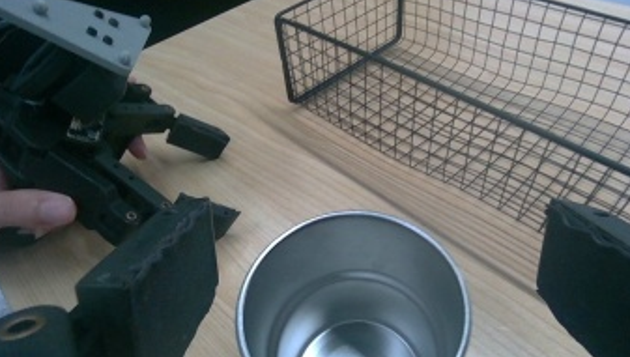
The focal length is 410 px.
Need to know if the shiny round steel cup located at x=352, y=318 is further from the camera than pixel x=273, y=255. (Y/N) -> Y
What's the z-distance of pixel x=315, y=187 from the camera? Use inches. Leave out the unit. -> 11.3
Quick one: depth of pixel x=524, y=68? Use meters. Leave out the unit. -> 0.361
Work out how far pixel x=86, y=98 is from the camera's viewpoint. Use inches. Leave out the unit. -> 8.2
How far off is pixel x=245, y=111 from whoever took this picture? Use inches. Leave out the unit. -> 14.3
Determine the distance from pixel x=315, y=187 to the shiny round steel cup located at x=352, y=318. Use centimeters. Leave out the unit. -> 10.7
